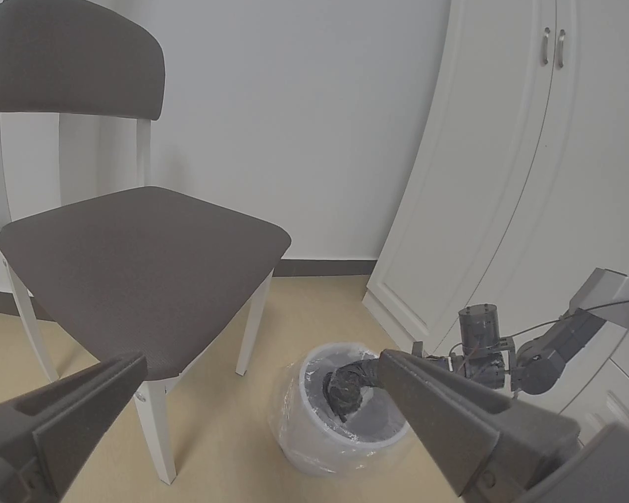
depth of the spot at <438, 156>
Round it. It's about 80 cm away.
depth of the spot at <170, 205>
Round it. It's about 43 cm away.
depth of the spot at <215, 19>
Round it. It's about 54 cm away.
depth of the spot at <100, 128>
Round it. It's about 55 cm away.
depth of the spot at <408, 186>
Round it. It's about 92 cm away.
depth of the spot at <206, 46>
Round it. It's about 57 cm away.
